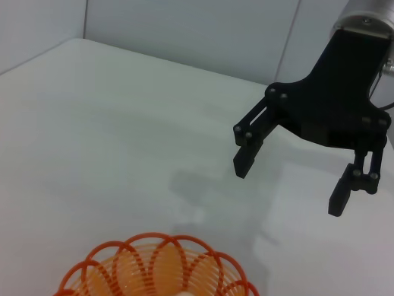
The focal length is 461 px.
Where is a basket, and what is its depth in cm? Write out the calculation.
Pixel: (153, 277)
Endpoints: (67, 271), (244, 271)
Span in pixels = 244 − 67 = 177 px
True span ≈ 13.0 cm
Depth = focal length × true span ÷ span in pixels = 461 × 13.0 ÷ 177 = 33.9 cm
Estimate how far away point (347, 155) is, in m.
0.665
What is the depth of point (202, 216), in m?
0.468
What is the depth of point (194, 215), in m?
0.467
